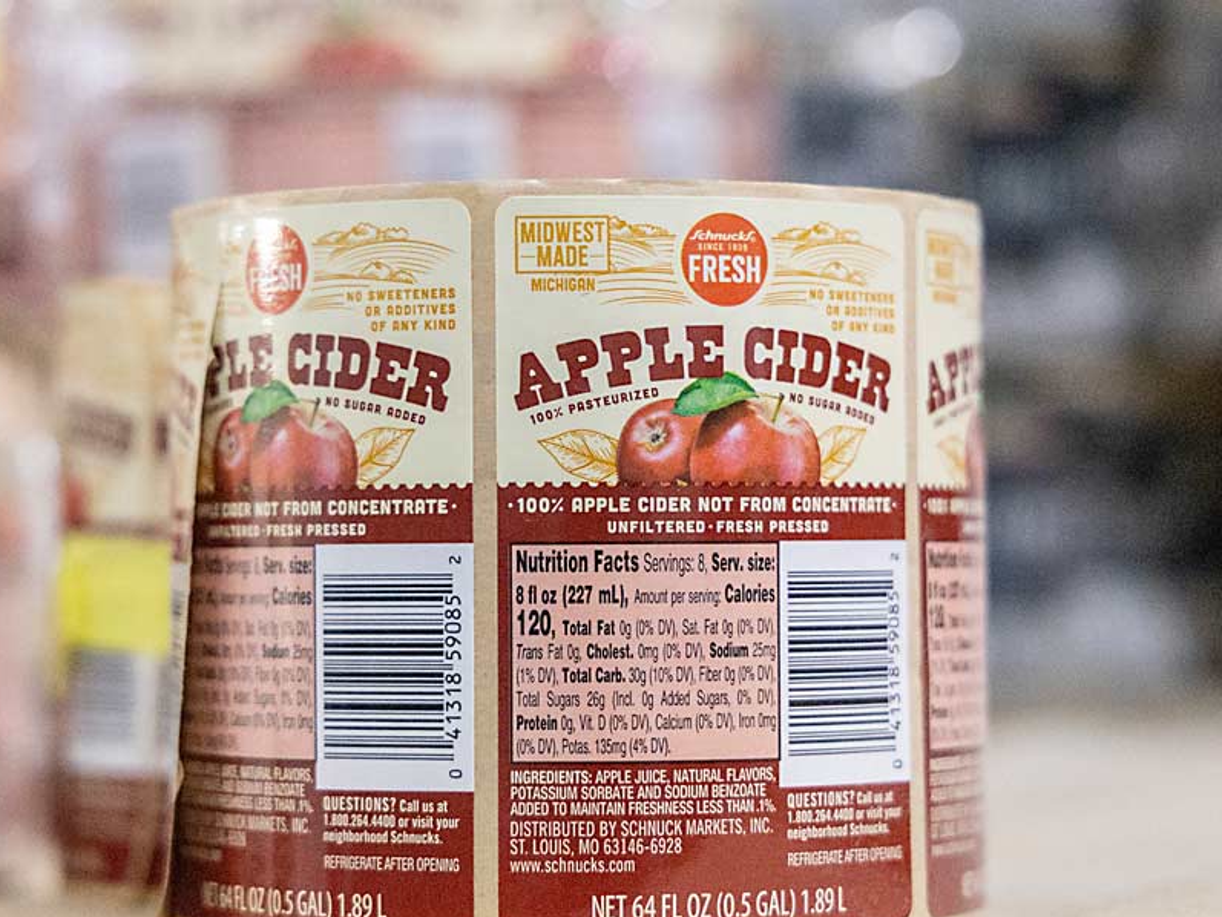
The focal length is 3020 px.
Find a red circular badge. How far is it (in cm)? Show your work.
Position in the image: (724, 259)
Opposite edges: (712, 215), (736, 304)
Apparent span = √((736 − 712)² + (304 − 215)²) = 92 px
True span ≈ 1.4 cm
Depth = focal length × true span ÷ apparent span = 3020 × 1.4 ÷ 92 = 46.0 cm
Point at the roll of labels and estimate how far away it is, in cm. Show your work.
Position in the image: (577, 568)
Opposite edges: (178, 598), (982, 537)
Apparent span = √((982 − 178)² + (598 − 537)²) = 806 px
True span ≈ 12.1 cm
Depth = focal length × true span ÷ apparent span = 3020 × 12.1 ÷ 806 = 45.3 cm
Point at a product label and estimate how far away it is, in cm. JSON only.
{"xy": [702, 565], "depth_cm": 44.7}
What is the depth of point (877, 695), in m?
0.459
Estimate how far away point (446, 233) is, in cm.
45.2
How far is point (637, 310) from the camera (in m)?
0.450
